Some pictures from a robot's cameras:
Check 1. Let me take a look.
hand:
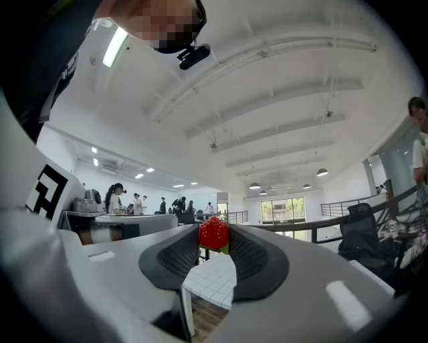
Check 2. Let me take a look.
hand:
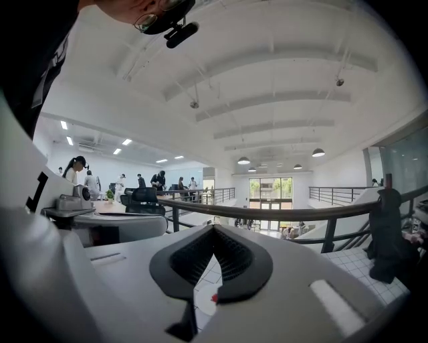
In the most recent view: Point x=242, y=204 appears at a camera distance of 6.3 m.
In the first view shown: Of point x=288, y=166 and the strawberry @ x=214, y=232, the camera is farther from point x=288, y=166.
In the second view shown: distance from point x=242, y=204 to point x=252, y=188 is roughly 1.2 m
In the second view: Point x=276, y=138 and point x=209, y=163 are 3.6 m apart.
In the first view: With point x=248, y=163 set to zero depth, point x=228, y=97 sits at -3.1 m.
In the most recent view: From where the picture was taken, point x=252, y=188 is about 6.3 m away.
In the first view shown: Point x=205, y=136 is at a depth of 3.5 m.
